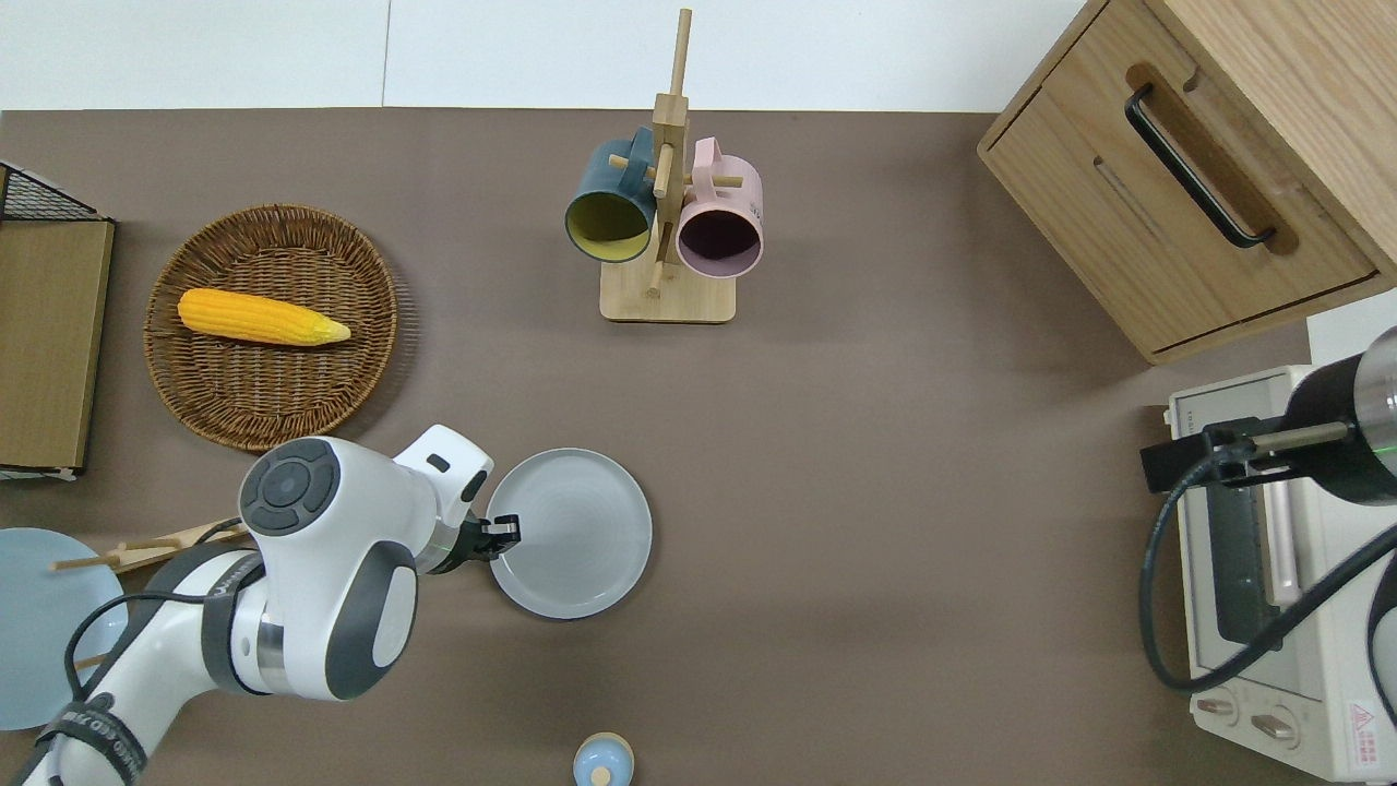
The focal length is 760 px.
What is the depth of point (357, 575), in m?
0.514
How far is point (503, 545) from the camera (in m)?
0.759
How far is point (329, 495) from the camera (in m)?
0.493
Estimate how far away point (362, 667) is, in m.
0.510
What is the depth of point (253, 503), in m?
0.492
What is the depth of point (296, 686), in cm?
50.1
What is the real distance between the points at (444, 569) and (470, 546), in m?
0.030
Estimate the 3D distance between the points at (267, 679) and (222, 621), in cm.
4.9
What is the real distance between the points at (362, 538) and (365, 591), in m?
0.035
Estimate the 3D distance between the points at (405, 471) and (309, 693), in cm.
17.4
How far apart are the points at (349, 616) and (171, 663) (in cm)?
12.3
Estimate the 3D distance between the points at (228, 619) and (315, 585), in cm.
6.7
